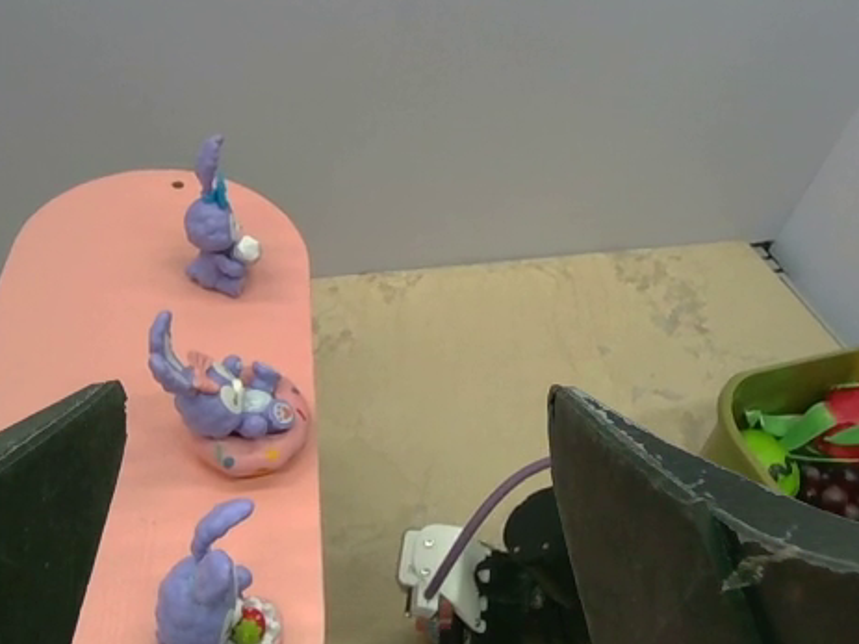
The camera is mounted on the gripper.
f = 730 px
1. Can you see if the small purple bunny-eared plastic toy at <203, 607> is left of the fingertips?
Yes
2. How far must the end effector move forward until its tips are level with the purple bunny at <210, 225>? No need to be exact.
I'd say 8 inches.
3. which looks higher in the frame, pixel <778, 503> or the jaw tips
In the frame, the jaw tips appear higher than pixel <778, 503>.
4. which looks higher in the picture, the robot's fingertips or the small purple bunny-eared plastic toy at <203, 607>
In the picture, the robot's fingertips appear higher than the small purple bunny-eared plastic toy at <203, 607>.
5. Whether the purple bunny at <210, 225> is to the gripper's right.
No
